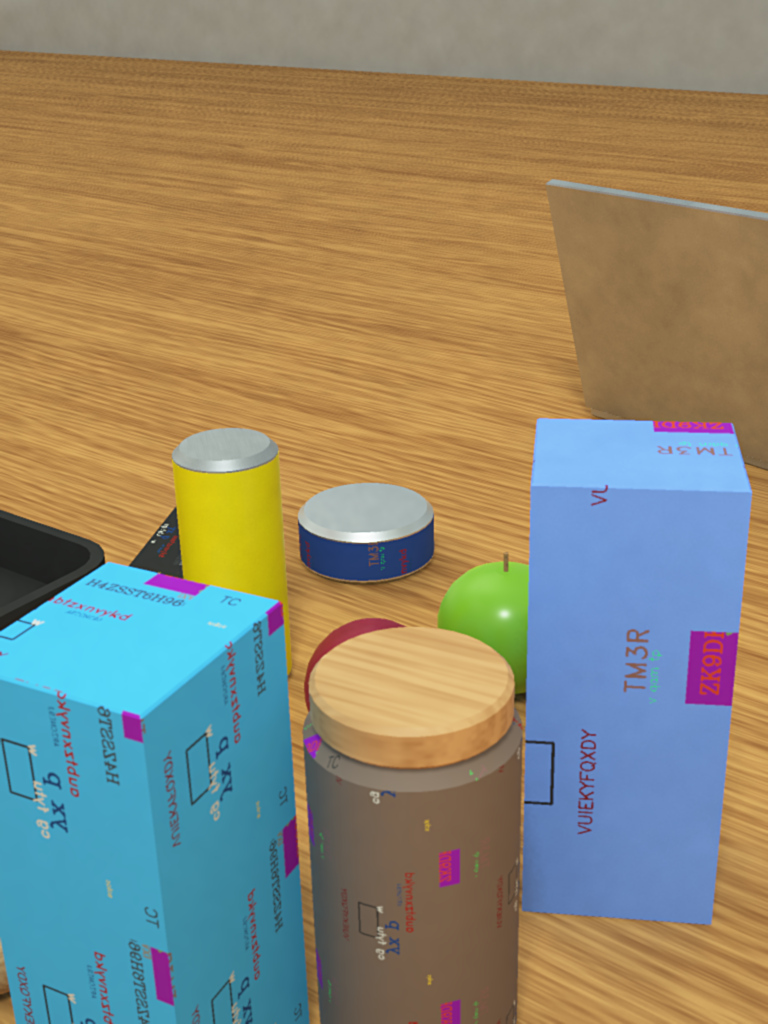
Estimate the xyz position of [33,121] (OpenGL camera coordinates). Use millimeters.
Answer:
(-716, 798, -2741)

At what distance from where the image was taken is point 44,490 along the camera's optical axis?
0.965 meters

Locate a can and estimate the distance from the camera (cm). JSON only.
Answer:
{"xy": [366, 533], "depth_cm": 80.2}

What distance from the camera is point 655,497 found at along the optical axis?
0.465 meters

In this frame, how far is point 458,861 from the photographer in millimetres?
423

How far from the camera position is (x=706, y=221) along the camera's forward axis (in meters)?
0.876

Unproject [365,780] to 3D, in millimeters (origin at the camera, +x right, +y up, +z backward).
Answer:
(-6, -83, -413)

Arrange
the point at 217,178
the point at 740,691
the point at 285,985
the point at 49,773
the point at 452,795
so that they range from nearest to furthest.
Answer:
the point at 49,773
the point at 452,795
the point at 285,985
the point at 740,691
the point at 217,178

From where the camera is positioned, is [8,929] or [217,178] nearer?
[8,929]

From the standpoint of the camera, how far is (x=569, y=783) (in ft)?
1.700

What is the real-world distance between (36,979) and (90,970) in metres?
0.027

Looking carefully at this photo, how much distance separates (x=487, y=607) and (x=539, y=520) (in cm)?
19.7

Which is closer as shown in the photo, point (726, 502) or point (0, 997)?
point (726, 502)

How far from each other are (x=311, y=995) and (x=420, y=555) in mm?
354

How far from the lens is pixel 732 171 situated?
2035 mm

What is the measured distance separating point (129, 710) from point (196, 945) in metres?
0.089

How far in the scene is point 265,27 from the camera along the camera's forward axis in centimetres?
359.3

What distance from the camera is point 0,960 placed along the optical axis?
500mm
